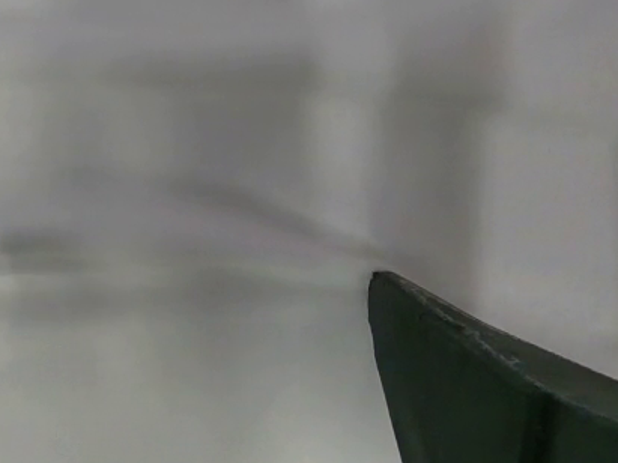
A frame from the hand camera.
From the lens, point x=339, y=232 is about 15.4 centimetres away.
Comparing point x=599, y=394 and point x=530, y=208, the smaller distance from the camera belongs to point x=599, y=394.
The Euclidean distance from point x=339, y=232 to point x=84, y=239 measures 6.1 centimetres.
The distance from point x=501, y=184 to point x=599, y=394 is 6.9 centimetres.
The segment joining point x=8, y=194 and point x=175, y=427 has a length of 7.3 centimetres.
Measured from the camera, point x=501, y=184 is 15.1 centimetres away.
